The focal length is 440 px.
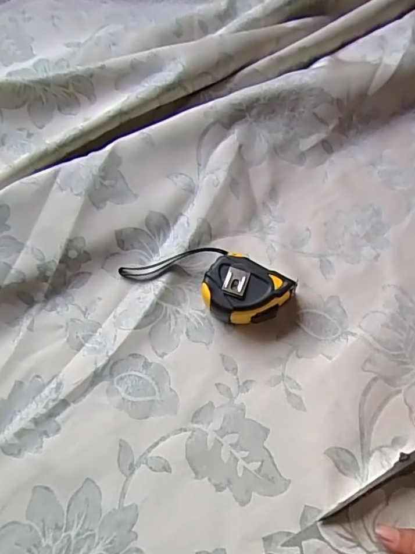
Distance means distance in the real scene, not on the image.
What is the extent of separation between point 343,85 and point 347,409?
381 mm

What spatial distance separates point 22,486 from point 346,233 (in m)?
0.424

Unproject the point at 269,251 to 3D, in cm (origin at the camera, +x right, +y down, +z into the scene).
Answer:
(7.1, -2.9, 50.1)

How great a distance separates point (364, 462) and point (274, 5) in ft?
1.877

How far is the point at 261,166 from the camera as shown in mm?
535

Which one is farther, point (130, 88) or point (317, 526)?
point (130, 88)

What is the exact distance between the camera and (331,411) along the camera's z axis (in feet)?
1.394

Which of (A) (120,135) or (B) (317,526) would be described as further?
(A) (120,135)

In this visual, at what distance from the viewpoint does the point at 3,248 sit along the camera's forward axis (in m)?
0.478

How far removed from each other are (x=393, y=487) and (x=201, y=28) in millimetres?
631

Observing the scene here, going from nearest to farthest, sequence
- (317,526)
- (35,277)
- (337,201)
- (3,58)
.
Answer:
(317,526) < (35,277) < (337,201) < (3,58)

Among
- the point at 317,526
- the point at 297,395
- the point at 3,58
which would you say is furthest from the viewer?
the point at 3,58

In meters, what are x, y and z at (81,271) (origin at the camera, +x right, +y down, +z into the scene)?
(-0.142, -0.006, 0.494)

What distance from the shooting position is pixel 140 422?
43.3 centimetres

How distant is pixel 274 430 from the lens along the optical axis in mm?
424

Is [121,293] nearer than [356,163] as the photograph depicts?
Yes

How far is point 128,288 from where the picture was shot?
19.31 inches

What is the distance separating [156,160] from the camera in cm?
52.2

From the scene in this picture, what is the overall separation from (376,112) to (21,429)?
0.548 metres

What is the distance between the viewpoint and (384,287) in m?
0.476

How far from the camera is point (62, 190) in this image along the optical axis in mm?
497

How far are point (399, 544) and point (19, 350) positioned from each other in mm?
398

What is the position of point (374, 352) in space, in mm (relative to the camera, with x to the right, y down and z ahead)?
(168, 76, 445)
